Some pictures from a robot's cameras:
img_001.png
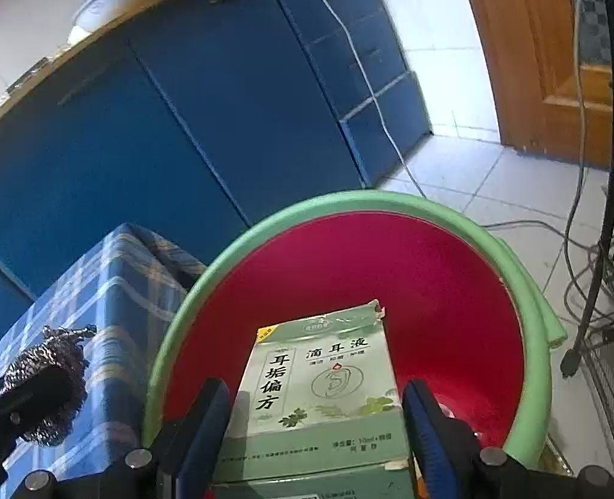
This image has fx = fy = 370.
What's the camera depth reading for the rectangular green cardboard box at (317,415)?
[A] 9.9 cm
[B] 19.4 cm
[A]

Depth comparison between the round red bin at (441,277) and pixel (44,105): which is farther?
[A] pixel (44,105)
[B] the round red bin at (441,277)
[A]

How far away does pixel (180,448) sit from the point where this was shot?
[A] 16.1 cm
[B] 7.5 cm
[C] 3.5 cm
[B]

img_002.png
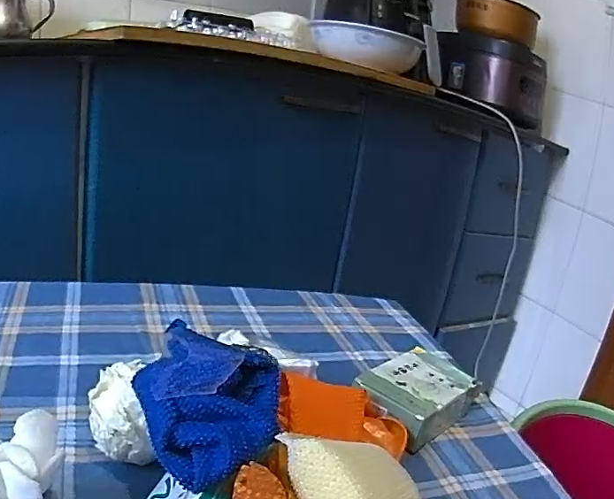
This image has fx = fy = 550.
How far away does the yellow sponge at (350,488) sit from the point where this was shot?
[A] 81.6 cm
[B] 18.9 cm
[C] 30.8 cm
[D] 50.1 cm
[B]

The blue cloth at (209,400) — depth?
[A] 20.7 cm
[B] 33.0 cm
[A]

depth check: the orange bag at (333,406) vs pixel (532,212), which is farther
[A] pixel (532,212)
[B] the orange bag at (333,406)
[A]

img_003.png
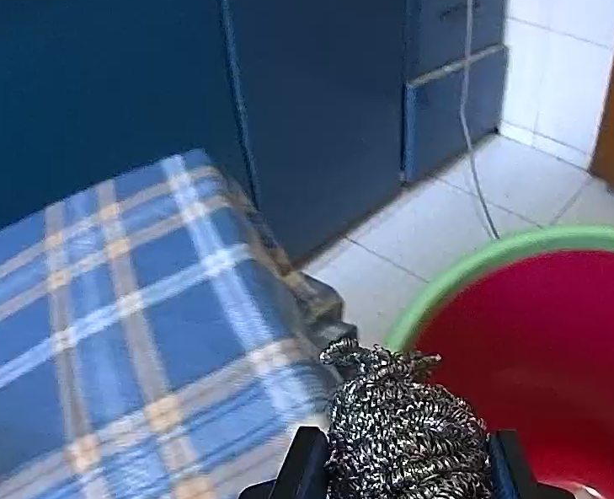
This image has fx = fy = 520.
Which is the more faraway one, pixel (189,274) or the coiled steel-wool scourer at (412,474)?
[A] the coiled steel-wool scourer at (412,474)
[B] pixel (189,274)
[B]

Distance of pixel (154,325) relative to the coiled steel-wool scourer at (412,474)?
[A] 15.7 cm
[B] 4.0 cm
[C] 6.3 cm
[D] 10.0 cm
[A]

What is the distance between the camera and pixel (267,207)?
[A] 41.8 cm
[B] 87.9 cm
[B]

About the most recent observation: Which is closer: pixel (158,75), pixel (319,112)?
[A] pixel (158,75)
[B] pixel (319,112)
[A]

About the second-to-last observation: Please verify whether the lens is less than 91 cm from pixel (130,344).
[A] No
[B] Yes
[B]

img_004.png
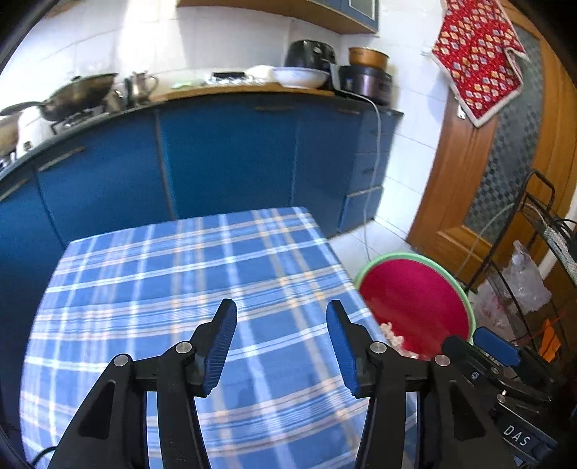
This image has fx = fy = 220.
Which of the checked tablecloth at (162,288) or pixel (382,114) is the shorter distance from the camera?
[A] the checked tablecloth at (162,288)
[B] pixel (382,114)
[A]

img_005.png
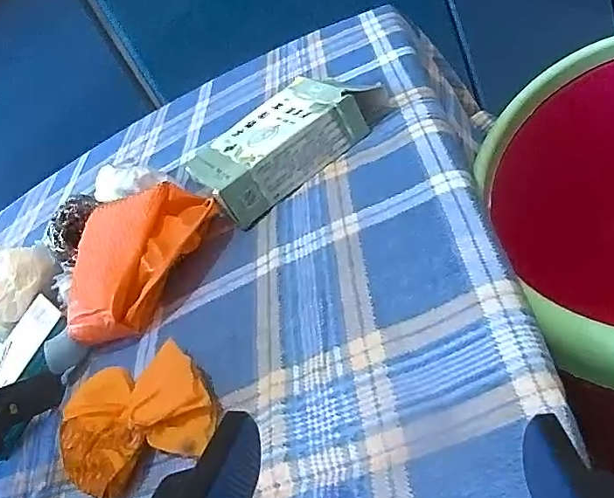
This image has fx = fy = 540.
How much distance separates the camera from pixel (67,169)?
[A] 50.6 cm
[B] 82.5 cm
[A]

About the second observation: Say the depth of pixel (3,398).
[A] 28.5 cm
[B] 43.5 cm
[A]

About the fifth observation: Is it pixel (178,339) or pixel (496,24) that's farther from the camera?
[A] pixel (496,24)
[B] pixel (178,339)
[A]

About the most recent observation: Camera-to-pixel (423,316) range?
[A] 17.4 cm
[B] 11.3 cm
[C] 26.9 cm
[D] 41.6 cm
[A]

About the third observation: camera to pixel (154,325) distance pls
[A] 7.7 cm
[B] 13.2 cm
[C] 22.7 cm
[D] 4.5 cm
[C]

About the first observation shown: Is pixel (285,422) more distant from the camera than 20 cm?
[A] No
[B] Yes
[A]

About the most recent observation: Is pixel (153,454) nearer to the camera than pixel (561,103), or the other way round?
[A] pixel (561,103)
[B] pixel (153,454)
[B]

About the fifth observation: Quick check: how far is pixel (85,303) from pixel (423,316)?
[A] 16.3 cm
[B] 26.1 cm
[A]

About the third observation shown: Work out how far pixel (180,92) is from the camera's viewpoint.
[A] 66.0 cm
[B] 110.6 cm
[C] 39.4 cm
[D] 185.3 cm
[A]

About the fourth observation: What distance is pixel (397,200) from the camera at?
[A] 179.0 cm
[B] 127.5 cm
[B]

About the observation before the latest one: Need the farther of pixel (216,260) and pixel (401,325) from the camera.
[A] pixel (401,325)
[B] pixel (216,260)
[A]

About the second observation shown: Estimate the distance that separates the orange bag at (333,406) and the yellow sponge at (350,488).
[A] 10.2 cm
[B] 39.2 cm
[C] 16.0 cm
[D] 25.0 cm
[A]

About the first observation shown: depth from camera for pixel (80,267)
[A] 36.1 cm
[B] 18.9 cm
[A]

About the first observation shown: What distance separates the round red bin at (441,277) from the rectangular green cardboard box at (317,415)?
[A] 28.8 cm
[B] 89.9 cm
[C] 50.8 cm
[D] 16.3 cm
[D]

